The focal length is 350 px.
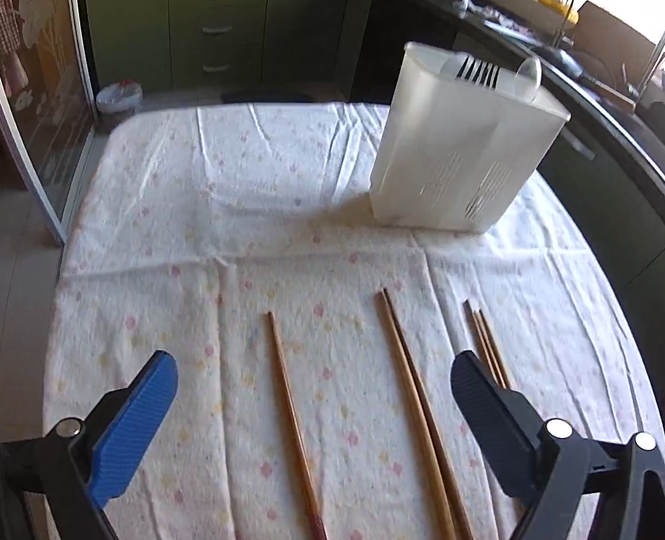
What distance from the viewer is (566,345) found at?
0.950 ft

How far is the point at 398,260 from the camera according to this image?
11.97 inches

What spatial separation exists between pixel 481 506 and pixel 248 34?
6.197 feet

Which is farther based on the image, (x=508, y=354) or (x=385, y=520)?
(x=508, y=354)

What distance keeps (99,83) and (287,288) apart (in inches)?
72.16

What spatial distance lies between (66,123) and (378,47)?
52.84 inches

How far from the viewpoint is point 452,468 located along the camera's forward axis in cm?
21.3

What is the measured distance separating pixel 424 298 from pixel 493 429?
0.695ft

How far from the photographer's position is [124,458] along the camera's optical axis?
0.069m

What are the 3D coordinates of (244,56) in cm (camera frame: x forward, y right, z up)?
(153.3, -44.2, 109.9)

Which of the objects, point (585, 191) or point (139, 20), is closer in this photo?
point (585, 191)

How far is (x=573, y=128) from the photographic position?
0.582 m

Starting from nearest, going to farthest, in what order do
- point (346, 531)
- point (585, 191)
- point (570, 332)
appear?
point (346, 531) → point (570, 332) → point (585, 191)

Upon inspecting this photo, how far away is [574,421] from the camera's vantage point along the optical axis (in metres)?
0.244

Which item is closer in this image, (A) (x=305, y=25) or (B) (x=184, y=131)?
(B) (x=184, y=131)

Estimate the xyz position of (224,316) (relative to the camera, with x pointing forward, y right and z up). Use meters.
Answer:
(0.250, -0.080, -0.035)

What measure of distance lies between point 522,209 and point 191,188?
15.11 inches

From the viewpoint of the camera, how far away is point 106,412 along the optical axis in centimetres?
7.2

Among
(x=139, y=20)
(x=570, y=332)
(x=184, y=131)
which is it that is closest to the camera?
(x=570, y=332)

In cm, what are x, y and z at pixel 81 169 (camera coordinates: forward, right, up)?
(121.8, -110.2, 43.8)

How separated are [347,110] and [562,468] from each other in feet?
1.544

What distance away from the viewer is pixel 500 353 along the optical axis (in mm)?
274

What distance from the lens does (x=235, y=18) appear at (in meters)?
1.329
